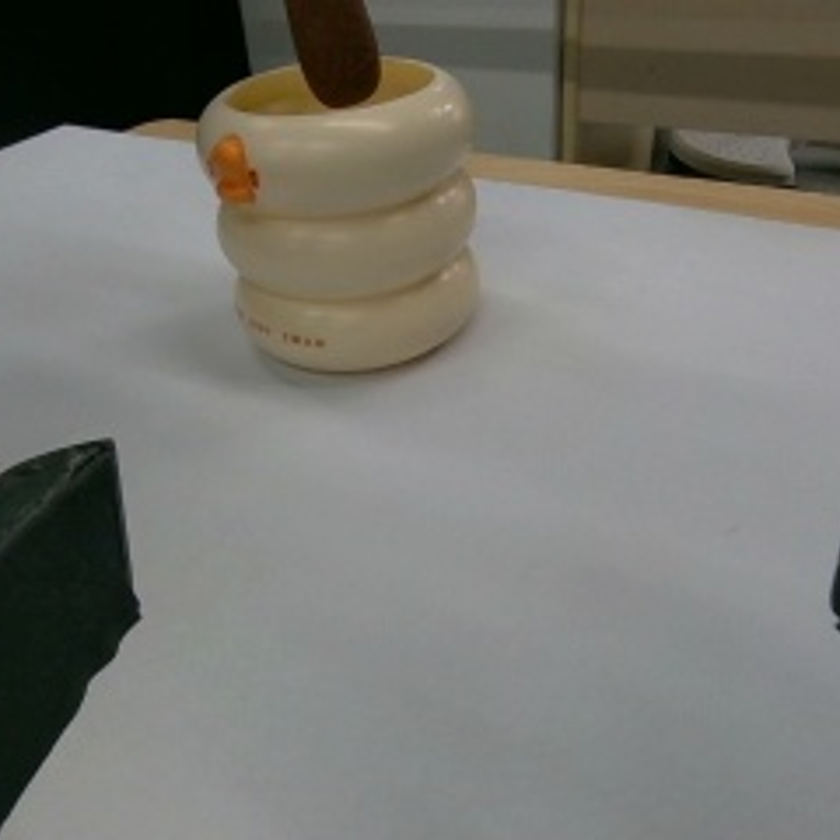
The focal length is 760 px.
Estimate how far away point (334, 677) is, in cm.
19.4
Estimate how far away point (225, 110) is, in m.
0.261
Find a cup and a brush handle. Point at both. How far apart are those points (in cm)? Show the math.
Cup: pixel (348, 211), depth ≈ 26.1 cm
Brush handle: pixel (330, 47), depth ≈ 26.0 cm
Gap in the image plane ≈ 5.7 cm
Depth gap = 26.1 - 26.0 = 0.1 cm
Straight-line distance = sqrt(gap in the image plane^2 + depth gap^2) = sqrt(5.7^2 + 0.1^2) = 5.7 cm
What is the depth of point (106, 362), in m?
0.329
